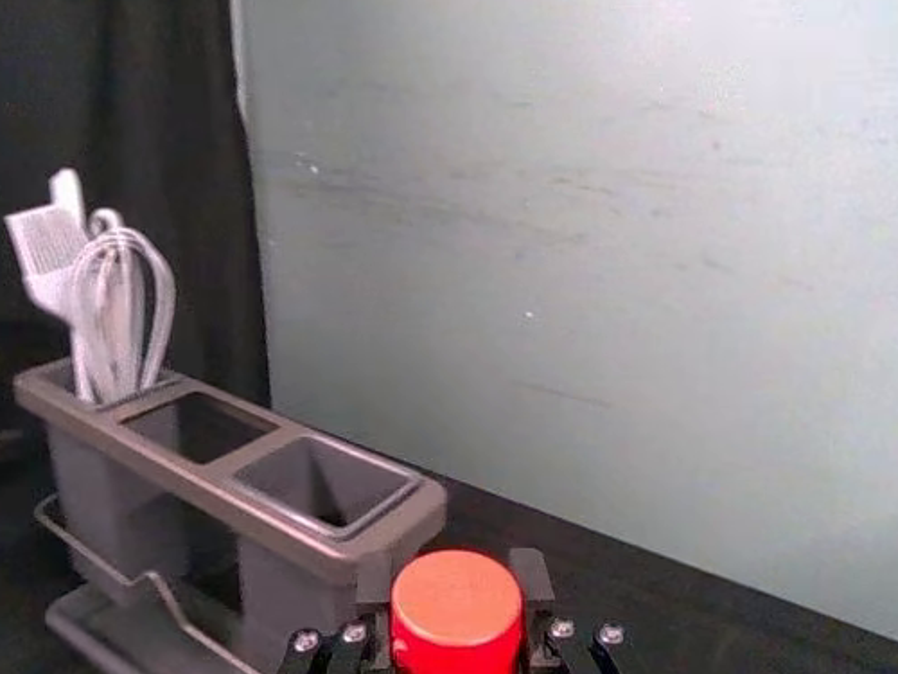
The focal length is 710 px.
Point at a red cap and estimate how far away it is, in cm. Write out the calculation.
Location: (458, 603)
Endpoints: (392, 635), (521, 635)
Size in pixels = 521 - 392 = 129 px
Physical size: about 2.4 cm
Depth = focal length * physical size / size in pixels = 710 * 2.4 / 129 = 13.2 cm
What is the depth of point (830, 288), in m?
0.651
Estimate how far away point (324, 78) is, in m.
0.891
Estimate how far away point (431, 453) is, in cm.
97.8
